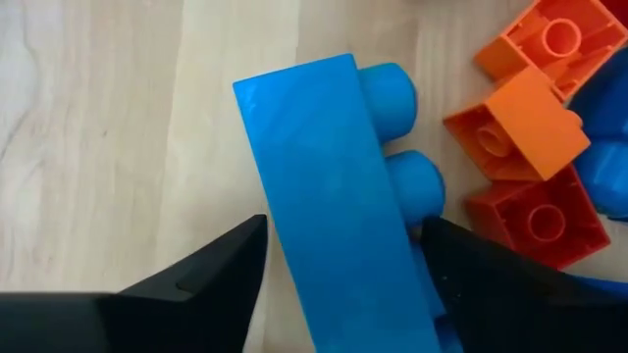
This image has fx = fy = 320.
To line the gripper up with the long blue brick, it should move 0.008 m to the left and 0.022 m up.
